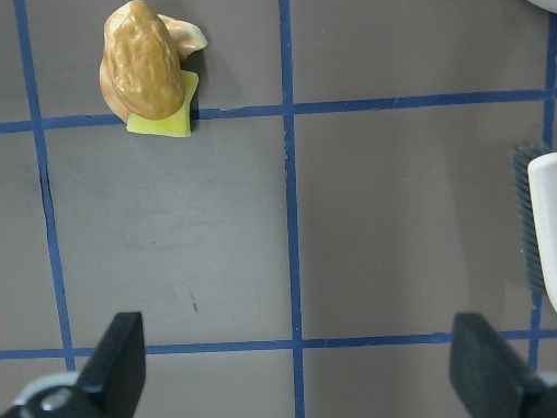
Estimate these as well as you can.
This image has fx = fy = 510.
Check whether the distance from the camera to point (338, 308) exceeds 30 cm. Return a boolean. true
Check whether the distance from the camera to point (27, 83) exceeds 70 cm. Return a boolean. false
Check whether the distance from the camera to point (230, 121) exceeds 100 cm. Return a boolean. false
